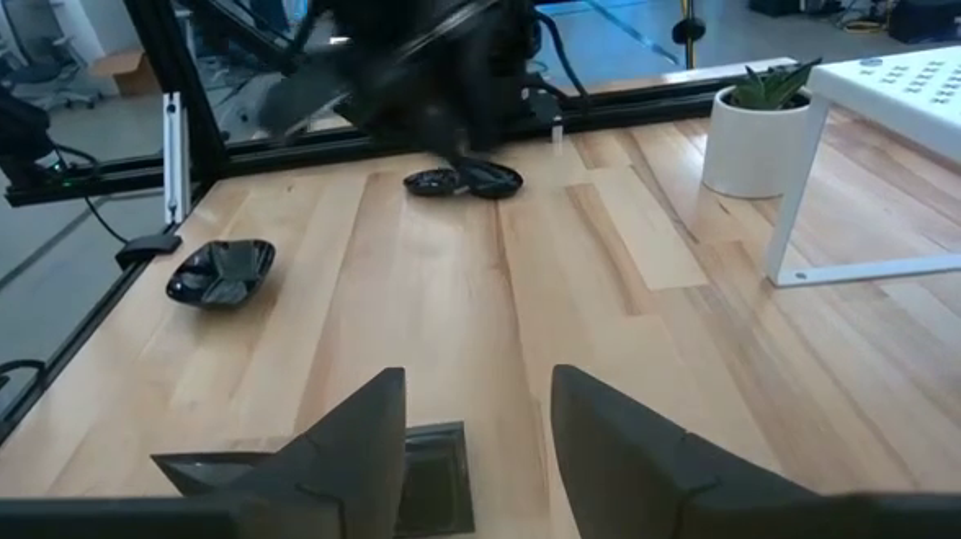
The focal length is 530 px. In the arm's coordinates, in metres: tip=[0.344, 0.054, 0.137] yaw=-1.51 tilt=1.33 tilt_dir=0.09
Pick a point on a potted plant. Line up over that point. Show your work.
Potted plant: pixel (762, 126)
Going straight down, the gripper lands: below the picture
Error right in the picture: about 0.236 m
Error up in the picture: about 0.332 m
Picture right, in the arm's axes = (cos(yaw), sin(yaw)) = (cos(-1.51), sin(-1.51)) = (0.061, -0.998)
Picture up, in the arm's axes = (-sin(yaw), cos(yaw)) = (0.998, 0.061)
Move = error right * picture right + error up * picture up = 0.236 * (0.061, -0.998) + 0.332 * (0.998, 0.061) = (0.346, -0.215) m
Goal = tip + move = (0.344, 0.054) + (0.346, -0.215) = (0.690, -0.161) m
Distance to move = sqrt(0.346^2 + (-0.215)^2) = 0.407 m
Lined up to begin with (within 0.02 m)? 0.407 >= 0.02, so no
